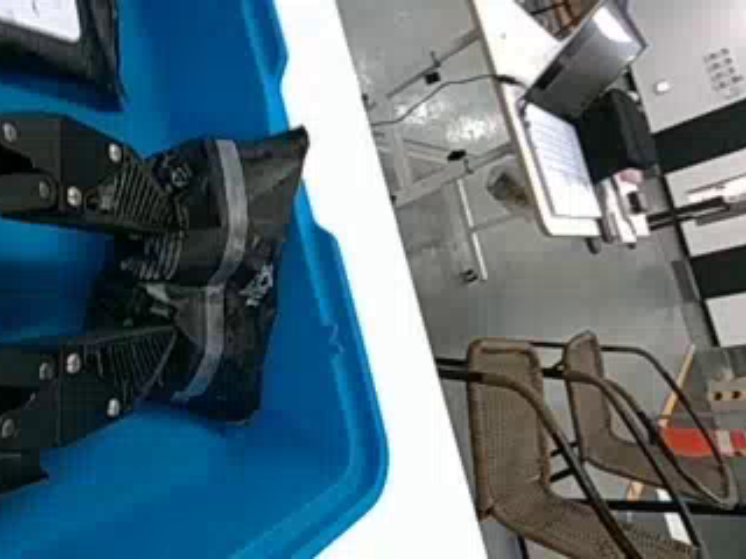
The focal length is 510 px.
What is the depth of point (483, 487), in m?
1.118
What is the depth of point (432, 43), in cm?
265.8
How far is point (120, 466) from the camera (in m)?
0.210
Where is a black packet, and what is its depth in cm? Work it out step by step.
Position in the image: (189, 278)
Edge pixels: (118, 248), (276, 277)
Span in pixels = √((276 - 118)² + (277 - 248)²) = 161 px
True span ≈ 6.2 cm
Depth = focal length × true span / span in pixels = 510 × 6.2 / 161 = 19.6 cm
